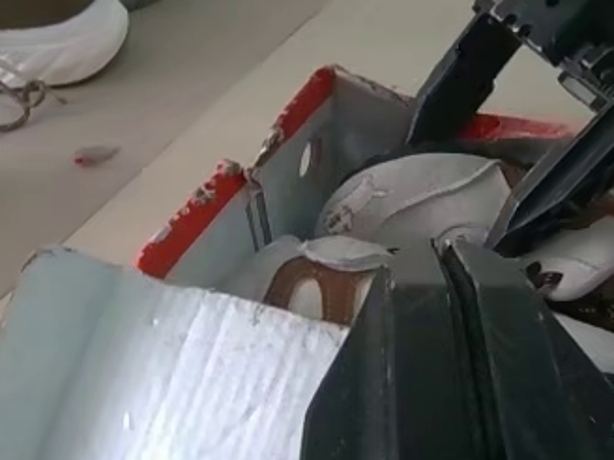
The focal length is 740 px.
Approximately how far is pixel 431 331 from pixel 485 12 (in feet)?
0.693

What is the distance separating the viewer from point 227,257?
0.248m

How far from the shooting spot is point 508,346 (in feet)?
0.226

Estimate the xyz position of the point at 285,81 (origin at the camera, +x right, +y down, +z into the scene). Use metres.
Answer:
(-0.012, -0.090, 0.450)

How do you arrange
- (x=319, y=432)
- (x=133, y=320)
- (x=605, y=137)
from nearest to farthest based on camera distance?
(x=319, y=432), (x=133, y=320), (x=605, y=137)

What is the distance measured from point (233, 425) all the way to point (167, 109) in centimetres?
32.5

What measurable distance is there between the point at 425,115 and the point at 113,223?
0.505 feet

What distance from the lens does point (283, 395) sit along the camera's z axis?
0.411ft

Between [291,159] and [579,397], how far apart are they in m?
0.224

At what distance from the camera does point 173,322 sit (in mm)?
136

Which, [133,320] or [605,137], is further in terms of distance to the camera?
[605,137]

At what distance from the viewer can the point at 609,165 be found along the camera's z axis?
223 millimetres

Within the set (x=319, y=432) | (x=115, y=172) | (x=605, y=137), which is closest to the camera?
(x=319, y=432)

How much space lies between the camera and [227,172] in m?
0.259

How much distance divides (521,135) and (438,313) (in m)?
0.222

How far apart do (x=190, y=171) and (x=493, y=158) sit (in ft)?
0.552

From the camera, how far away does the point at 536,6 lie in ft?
0.744

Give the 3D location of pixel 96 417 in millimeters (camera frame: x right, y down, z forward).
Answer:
(-38, 34, 138)

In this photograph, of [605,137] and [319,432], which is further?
[605,137]

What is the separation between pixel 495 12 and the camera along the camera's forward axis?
0.240 meters

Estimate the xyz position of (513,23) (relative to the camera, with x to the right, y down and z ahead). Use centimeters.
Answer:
(6.8, -6.8, 23.5)

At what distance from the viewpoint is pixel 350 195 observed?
10.93 inches
